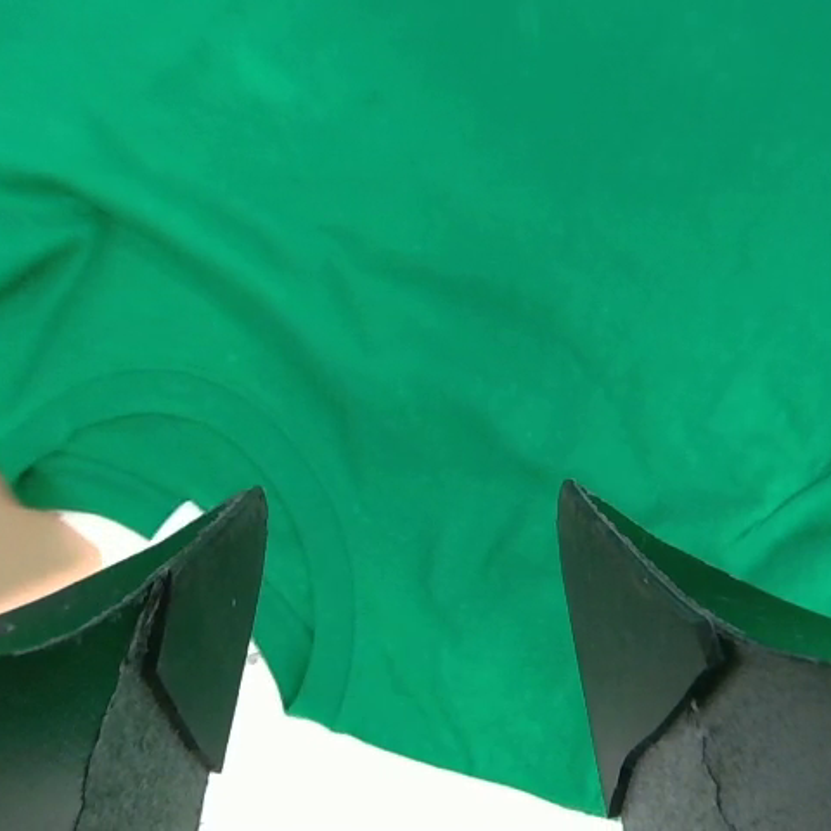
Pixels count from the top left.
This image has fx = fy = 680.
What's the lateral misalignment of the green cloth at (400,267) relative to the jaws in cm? left by 0.4
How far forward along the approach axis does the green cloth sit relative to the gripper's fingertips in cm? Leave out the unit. 14.0
